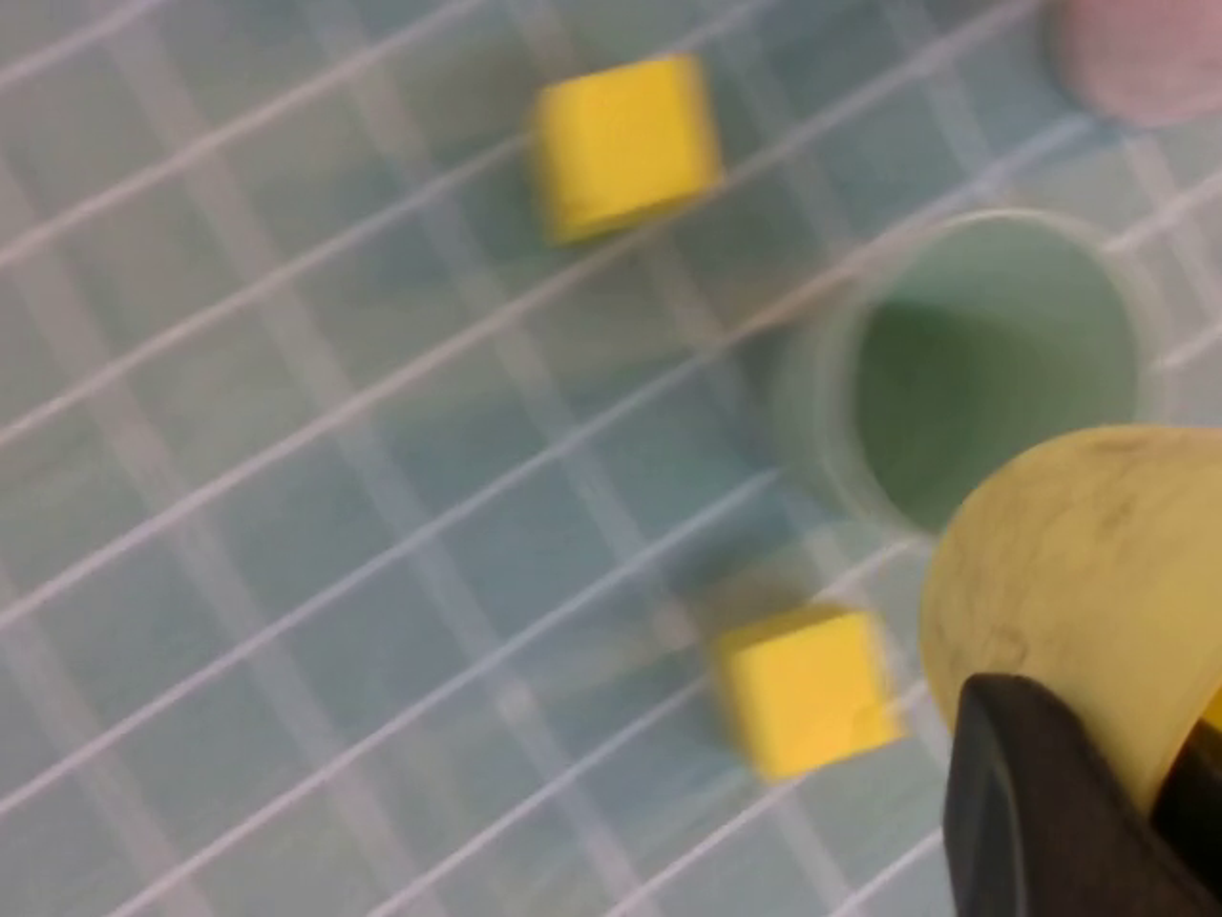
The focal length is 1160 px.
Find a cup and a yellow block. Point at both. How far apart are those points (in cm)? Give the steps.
Cup: at (999, 335), depth ≈ 31.4 cm
Yellow block: at (625, 144), depth ≈ 29.1 cm
Gap across the image ≈ 11.0 cm
Depth gap = 31.4 - 29.1 = 2.3 cm
Total distance = √(gap across the image² + depth gap²) = √(11.0² + 2.3²) = 11.2 cm
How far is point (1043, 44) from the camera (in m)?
0.352
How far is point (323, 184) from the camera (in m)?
0.314
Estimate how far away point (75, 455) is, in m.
0.301
